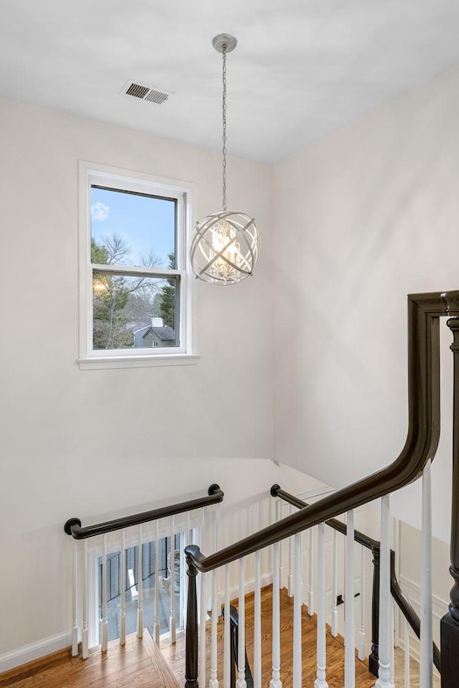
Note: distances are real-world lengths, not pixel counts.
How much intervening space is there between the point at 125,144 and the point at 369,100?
1.61m

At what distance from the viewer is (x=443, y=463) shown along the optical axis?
2290 mm

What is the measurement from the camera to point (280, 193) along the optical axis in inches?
140

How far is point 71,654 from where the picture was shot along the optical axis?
2.65 m

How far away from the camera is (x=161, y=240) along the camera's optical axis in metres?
3.21

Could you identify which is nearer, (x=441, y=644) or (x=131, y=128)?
(x=441, y=644)

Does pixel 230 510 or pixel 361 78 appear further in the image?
pixel 230 510

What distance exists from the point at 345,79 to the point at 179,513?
10.0 feet

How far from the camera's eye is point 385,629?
40.4 inches

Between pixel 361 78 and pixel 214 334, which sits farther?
pixel 214 334

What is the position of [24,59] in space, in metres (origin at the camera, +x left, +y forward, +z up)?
(1.07, 2.18, 1.47)

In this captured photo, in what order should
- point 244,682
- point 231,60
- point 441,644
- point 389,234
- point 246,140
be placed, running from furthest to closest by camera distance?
point 246,140 > point 389,234 > point 231,60 > point 244,682 > point 441,644

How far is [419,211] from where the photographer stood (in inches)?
98.5

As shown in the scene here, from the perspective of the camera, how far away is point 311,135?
311 centimetres

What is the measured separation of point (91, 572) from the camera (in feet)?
9.33

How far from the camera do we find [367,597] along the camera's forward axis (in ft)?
13.1

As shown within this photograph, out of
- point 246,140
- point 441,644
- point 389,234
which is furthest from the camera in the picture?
point 246,140

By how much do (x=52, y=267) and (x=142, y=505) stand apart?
5.84 feet

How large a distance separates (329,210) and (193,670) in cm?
294

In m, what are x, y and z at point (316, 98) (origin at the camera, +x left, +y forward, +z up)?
(-0.53, 2.63, 1.50)

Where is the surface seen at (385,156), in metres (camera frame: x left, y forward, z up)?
(-0.97, 2.69, 1.16)

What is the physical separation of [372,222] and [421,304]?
2029 millimetres

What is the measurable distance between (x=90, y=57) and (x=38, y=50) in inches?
10.0
